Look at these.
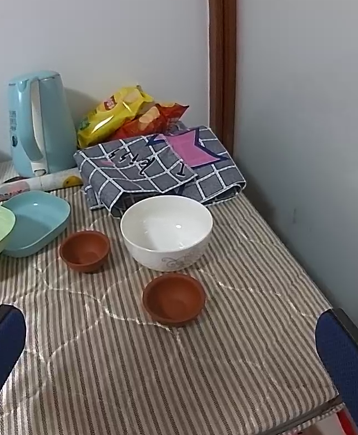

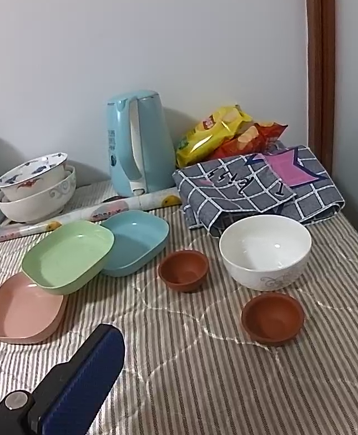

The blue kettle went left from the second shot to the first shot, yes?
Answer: yes
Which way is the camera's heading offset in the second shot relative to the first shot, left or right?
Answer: left
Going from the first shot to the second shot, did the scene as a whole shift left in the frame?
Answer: no
